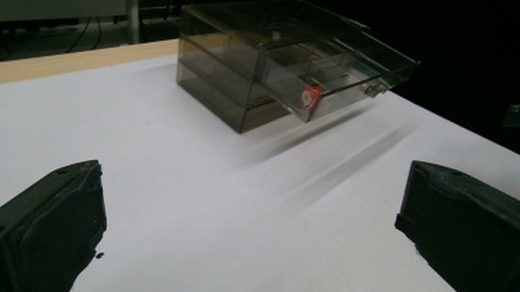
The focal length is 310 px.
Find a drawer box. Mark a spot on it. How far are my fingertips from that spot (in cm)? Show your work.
Where the fingertips would meet: pixel (257, 188), depth ~ 11.4 cm
Drawer box: pixel (271, 63), depth ~ 29.4 cm
Ahead = object depth - fingertip depth = 29.4 - 11.4 = 18.0 cm
Right of the fingertips ~ 2.9 cm
Down from the fingertips ~ -10.9 cm
Distance = sqrt(ahead**2 + right**2 + down**2) = sqrt(18.0**2 + 2.9**2 + (-10.9)**2) = 21.2 cm
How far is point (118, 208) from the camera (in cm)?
25.4
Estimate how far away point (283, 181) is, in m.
0.32
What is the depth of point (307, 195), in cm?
30.8
